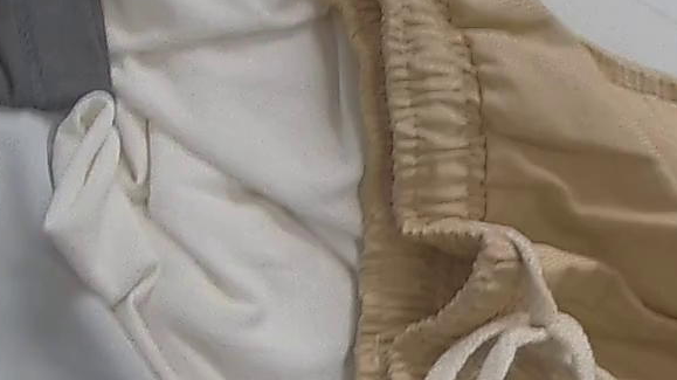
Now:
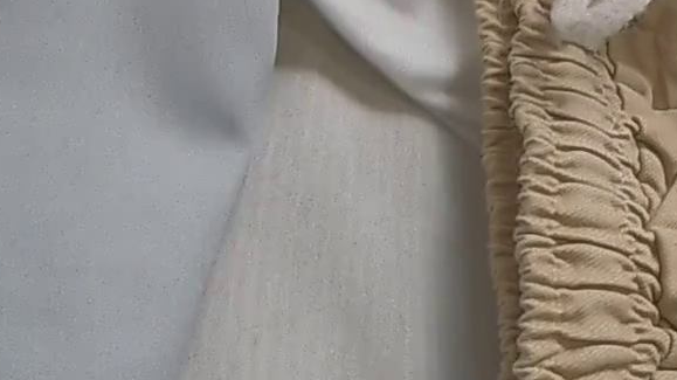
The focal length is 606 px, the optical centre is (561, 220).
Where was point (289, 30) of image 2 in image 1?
out of view
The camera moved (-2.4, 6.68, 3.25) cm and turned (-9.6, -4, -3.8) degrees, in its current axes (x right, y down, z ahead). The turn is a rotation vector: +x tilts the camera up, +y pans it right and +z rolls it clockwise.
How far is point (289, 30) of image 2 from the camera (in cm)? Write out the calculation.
In image 1: out of view, so can't triangulate
Estimated depth ≈ 10.9 cm
